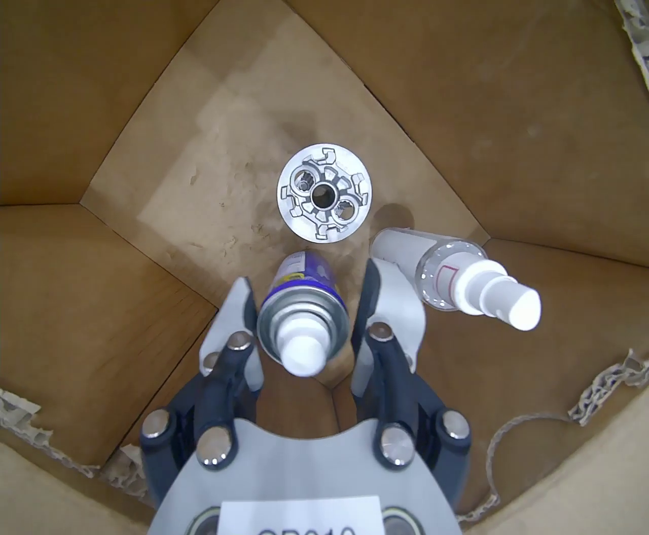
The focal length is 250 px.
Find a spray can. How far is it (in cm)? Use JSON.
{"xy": [302, 323], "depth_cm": 9.6}
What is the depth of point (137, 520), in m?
0.09
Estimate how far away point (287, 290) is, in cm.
10.7
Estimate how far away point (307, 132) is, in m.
0.20
